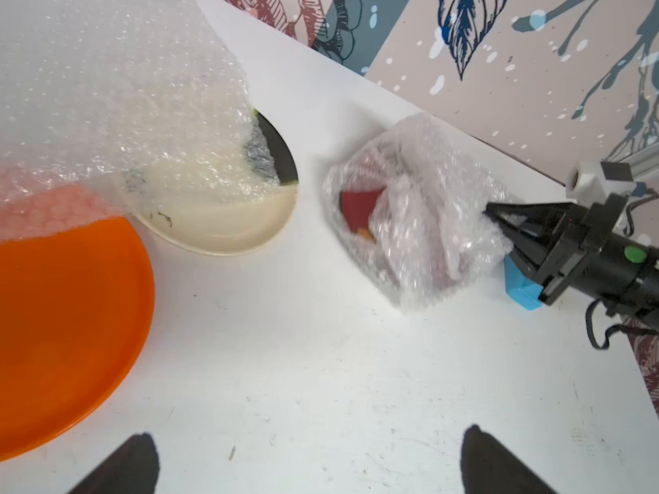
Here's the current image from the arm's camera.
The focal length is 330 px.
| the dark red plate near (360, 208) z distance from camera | 34.3 centimeters |
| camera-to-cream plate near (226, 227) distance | 26.3 centimeters |
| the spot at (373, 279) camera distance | 33.6 centimeters |
